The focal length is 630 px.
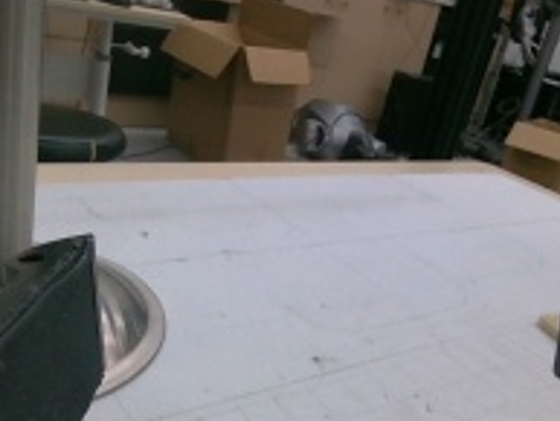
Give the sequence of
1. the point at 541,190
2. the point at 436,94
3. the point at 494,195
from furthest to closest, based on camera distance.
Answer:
1. the point at 436,94
2. the point at 541,190
3. the point at 494,195

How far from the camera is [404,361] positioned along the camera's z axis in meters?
0.34

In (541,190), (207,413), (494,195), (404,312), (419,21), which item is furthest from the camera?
(419,21)

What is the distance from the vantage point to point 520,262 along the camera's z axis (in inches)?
19.98

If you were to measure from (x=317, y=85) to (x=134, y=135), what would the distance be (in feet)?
3.09

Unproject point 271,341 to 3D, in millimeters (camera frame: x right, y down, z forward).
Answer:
(-5, 68, 326)

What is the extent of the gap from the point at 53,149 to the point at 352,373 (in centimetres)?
97.9

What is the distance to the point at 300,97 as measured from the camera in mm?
3053

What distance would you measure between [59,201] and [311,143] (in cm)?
229.8

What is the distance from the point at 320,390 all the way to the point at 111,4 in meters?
1.51

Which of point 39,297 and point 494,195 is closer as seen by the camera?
point 39,297

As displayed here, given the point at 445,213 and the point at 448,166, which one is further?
the point at 448,166

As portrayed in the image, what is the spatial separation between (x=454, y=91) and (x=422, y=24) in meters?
2.10

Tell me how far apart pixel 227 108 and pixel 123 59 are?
59.2 cm

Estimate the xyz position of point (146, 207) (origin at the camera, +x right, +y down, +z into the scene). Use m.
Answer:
(-0.096, -0.002, 0.454)

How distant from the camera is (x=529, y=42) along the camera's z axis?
3.55 metres

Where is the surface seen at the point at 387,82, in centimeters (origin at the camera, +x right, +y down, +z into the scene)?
(57.9, -68.7, 345.5)

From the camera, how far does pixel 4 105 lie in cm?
25.5

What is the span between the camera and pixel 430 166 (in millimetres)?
741

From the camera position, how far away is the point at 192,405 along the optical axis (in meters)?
0.27

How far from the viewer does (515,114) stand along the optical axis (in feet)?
11.87

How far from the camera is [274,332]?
335mm
